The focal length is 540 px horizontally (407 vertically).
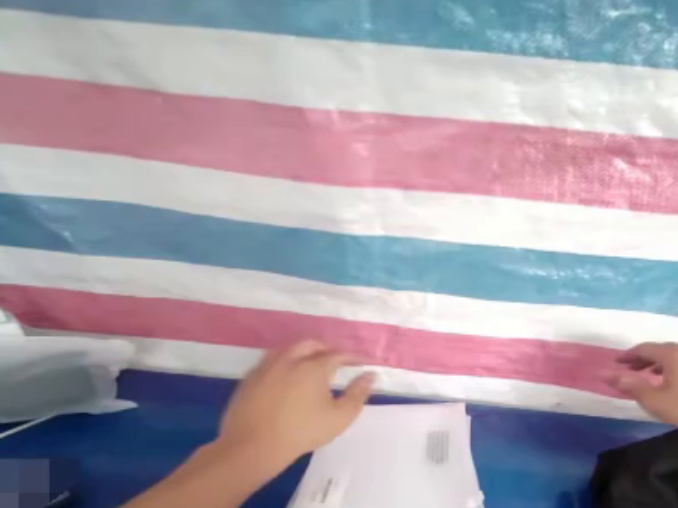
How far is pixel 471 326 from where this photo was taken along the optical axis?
57.5 centimetres

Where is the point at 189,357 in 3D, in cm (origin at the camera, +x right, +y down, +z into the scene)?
(-17.6, 16.3, 68.9)

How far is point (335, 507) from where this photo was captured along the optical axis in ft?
1.230

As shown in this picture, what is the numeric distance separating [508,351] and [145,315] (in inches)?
17.15

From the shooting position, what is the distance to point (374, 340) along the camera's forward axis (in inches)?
24.81

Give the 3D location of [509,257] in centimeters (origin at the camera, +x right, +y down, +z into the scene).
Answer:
(16.6, -0.2, 53.6)

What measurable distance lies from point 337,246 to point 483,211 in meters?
0.153

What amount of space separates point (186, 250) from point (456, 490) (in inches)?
17.31

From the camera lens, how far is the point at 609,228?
493 mm

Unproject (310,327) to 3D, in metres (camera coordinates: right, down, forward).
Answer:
(-0.035, 0.111, 0.653)

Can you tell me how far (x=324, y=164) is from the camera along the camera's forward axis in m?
0.545

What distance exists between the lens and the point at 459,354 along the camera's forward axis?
23.26 inches

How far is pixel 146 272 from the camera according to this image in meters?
0.698

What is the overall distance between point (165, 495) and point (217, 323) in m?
0.377

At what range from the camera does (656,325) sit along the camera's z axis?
1.655 feet

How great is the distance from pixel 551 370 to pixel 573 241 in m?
0.192

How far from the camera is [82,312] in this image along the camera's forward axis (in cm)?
75.3

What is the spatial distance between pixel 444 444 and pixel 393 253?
0.257m
